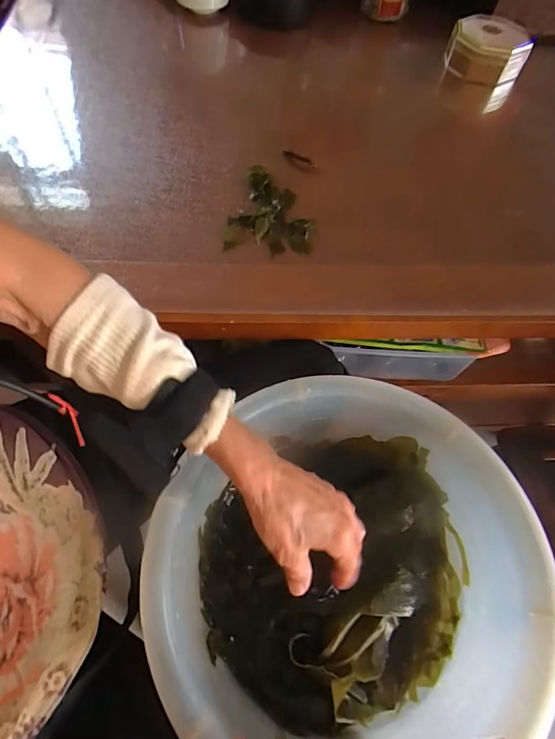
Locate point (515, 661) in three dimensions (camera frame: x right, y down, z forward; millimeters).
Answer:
(187, 230, 331)

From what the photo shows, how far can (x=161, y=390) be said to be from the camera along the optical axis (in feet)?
0.909

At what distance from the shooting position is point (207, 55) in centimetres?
86.9

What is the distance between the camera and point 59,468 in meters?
0.374

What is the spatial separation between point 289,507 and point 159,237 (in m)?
0.332

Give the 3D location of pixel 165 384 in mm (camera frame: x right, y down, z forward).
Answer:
(-74, 10, 277)

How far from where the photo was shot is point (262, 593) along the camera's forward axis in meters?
0.399

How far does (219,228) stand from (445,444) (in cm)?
33.8

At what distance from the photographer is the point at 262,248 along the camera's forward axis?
471mm

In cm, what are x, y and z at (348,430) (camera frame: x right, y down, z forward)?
(7.8, 6.7, 45.7)

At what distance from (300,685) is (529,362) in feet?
1.835

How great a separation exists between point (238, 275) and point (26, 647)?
1.169ft

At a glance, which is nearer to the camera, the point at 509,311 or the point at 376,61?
the point at 509,311

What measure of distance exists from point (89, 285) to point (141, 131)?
1.358 ft

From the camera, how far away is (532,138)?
64.0 centimetres

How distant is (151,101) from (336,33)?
0.524 metres

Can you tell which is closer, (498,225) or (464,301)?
(464,301)

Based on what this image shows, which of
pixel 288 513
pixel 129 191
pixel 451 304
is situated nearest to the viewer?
pixel 288 513

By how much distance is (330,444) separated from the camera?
475 mm

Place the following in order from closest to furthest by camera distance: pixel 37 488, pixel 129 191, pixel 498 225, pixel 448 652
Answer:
pixel 37 488 < pixel 448 652 < pixel 129 191 < pixel 498 225

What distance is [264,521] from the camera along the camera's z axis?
0.296 metres

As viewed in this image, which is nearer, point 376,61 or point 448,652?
point 448,652

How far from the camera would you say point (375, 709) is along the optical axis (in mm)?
365
